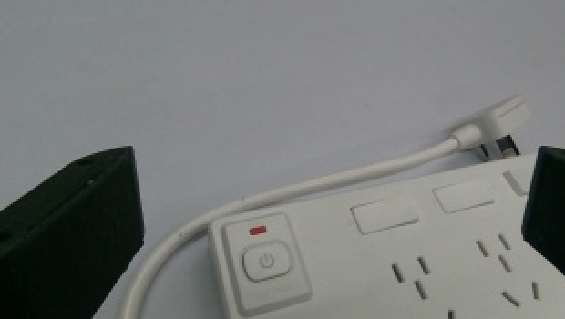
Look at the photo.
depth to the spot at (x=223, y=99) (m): 0.243
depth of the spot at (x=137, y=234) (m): 0.090
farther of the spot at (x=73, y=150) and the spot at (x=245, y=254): spot at (x=73, y=150)
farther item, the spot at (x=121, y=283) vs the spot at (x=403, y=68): spot at (x=403, y=68)
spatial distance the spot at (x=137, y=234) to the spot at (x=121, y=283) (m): 0.105
